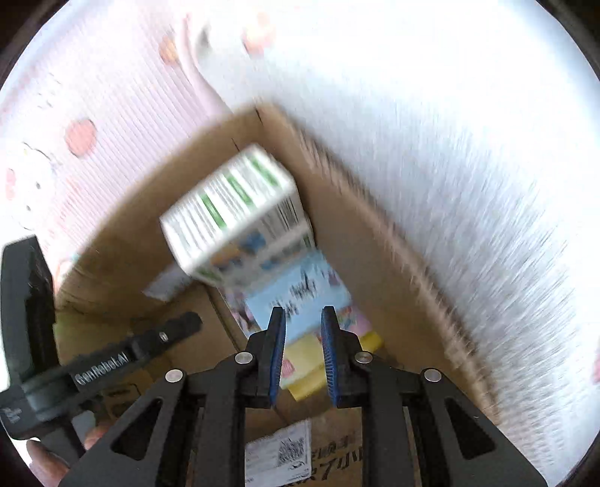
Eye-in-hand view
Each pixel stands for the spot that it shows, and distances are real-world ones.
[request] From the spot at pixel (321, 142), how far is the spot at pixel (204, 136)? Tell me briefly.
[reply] My estimate is 84 mm.
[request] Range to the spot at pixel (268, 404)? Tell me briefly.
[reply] Maybe 61 mm.
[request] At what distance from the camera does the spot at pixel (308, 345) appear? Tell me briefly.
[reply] About 258 mm.
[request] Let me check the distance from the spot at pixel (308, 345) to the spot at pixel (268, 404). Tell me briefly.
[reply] It comes to 207 mm.
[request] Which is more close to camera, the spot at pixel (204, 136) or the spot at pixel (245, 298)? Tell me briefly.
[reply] Looks like the spot at pixel (204, 136).
